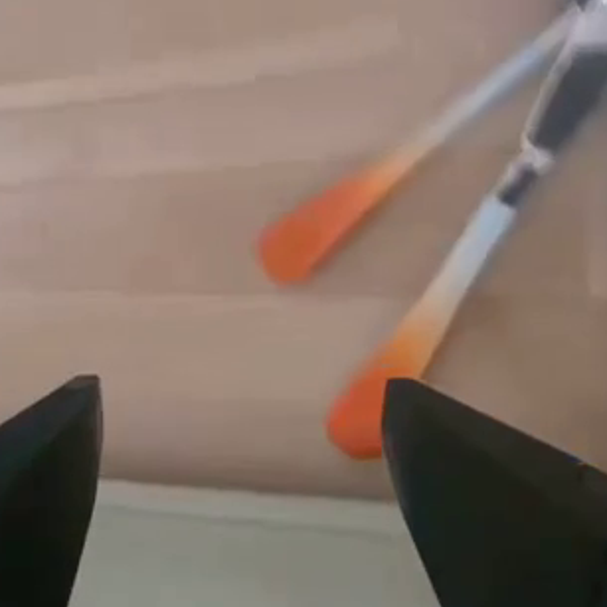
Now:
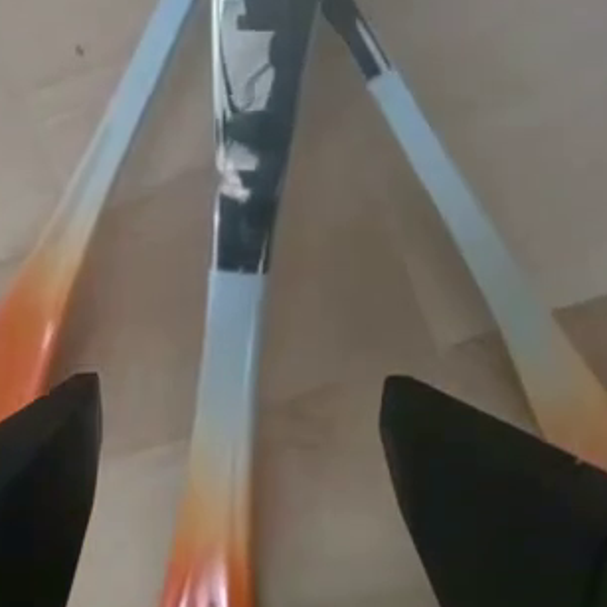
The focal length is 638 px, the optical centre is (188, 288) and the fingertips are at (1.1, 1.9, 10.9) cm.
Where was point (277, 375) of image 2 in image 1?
[491, 278]
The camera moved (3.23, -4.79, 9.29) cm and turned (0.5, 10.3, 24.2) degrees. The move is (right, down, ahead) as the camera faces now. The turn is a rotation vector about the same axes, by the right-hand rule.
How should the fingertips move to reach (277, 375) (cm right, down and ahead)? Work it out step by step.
Match in image 1: (491, 278)
Lens distortion: small
Corrected for the turn = (491, 278) rotated by (-0.5, -10.3, -24.2) degrees = (336, 191)
Shift in y = 191 − 375 = -184 px
Pixels from centre = 191 − 288 = -97 px
Depth = (focal length × move down − pixels from centre × move ahead) ÷ shift = (638 × (-4.79) − (-97) × 9.29) ÷ (-184) = (-3056.02 − (-901.13)) ÷ (-184) = -2154.89 ÷ (-184) = 11.7 cm
Right of the camera = (x − centre x) × depth ÷ focal length = (277 − 188) × 11.7 ÷ 638 = 1.6 cm
Down from the camera = (y − centre y) × depth ÷ focal length = (375 − 288) × 11.7 ÷ 638 = 1.6 cm
From the fingertips = (right, down, depth) − fingertips = (1.6, 1.6, 11.7) − (1.1, 1.9, 10.9) = (0.5, -0.3, 0.8) cm
Between the fingers? maybe
